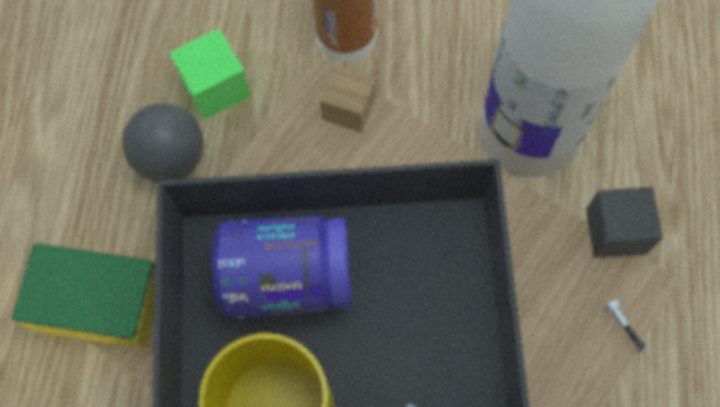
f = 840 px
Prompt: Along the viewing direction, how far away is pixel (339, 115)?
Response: ~711 mm.

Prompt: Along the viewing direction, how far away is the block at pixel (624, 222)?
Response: ~647 mm.

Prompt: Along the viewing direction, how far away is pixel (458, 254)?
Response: ~683 mm.

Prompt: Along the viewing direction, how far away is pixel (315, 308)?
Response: ~623 mm.

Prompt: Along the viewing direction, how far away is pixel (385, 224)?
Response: ~694 mm.

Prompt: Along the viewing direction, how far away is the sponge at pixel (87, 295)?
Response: ~639 mm.

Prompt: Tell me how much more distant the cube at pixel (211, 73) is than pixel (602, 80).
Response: ~137 mm.

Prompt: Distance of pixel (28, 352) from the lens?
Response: ~667 mm.

